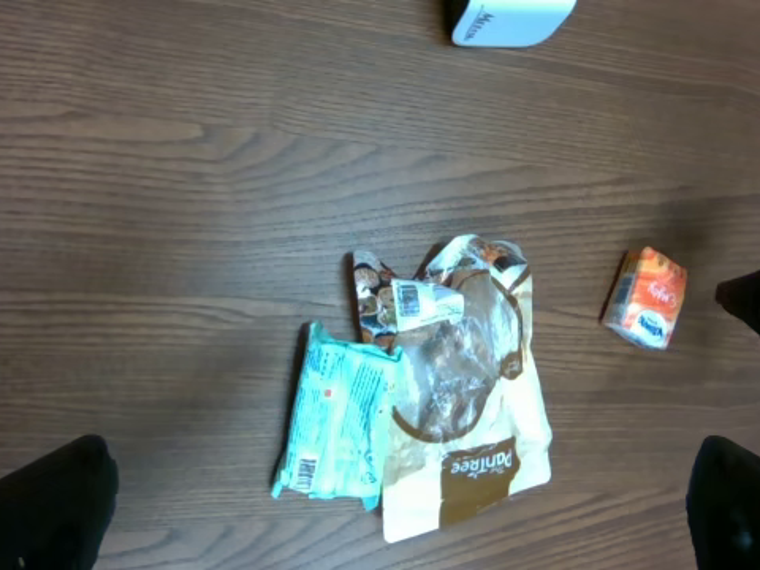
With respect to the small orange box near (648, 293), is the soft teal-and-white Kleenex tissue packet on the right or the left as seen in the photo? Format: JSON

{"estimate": "left"}

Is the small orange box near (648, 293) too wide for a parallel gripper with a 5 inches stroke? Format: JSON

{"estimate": false}

